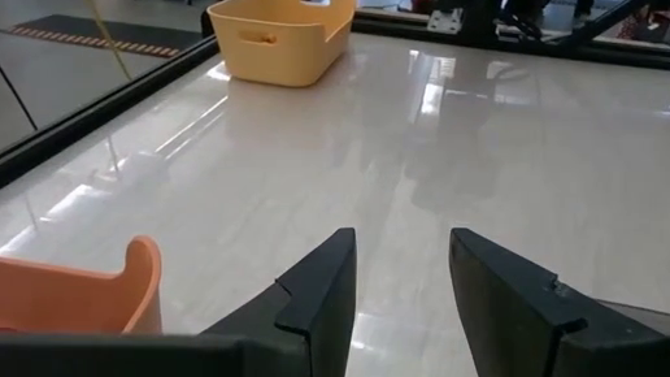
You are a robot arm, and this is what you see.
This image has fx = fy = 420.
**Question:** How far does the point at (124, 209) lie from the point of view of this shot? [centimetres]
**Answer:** 33.3 centimetres

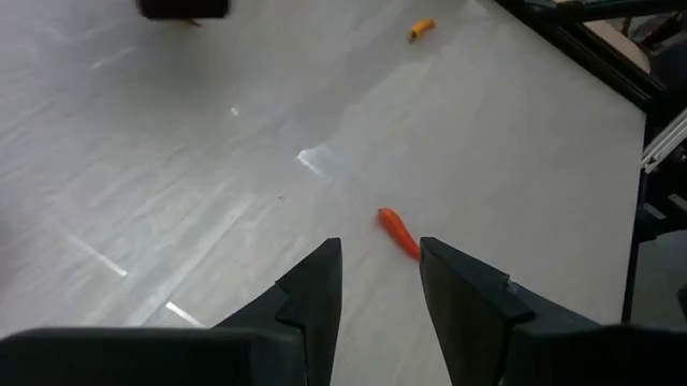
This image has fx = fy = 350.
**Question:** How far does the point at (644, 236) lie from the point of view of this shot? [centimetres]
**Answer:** 42.7 centimetres

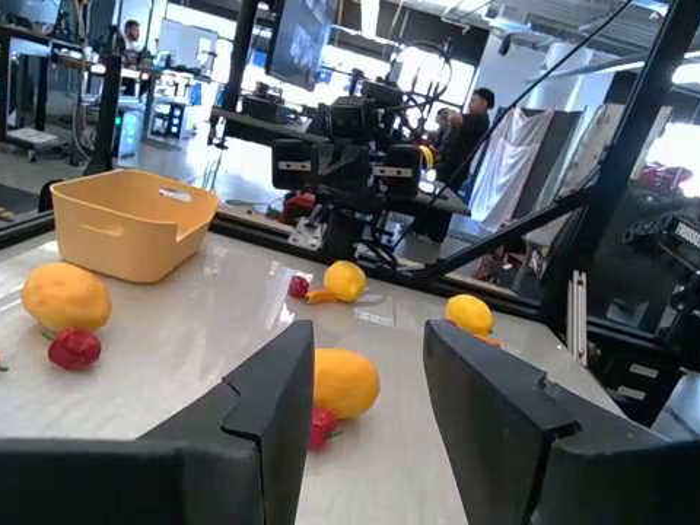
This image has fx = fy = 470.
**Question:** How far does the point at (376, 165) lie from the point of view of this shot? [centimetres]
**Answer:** 58.5 centimetres

